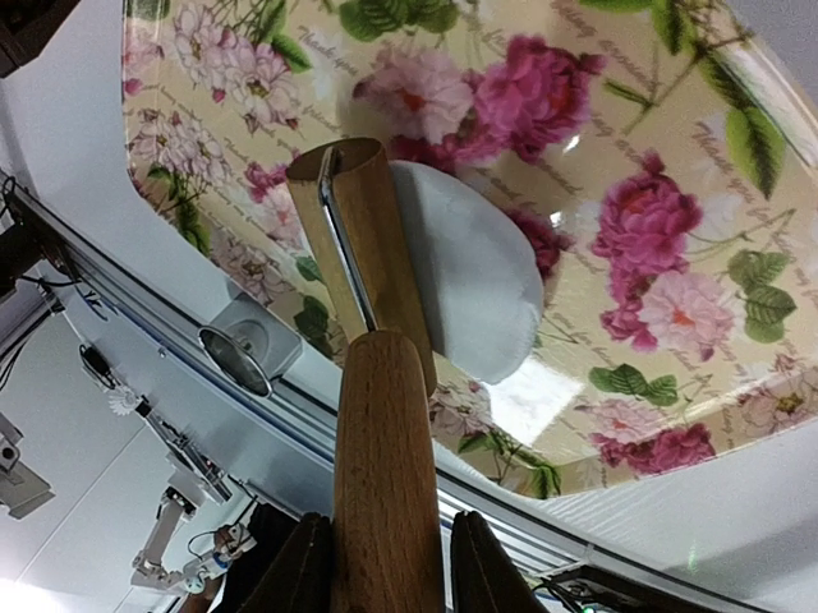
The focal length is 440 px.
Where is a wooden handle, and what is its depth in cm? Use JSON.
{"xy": [387, 520], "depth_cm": 8.7}
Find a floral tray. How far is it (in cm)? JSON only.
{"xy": [637, 133], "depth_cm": 9.6}
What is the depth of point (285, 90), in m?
0.140
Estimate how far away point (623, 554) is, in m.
0.255
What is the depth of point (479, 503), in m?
0.285
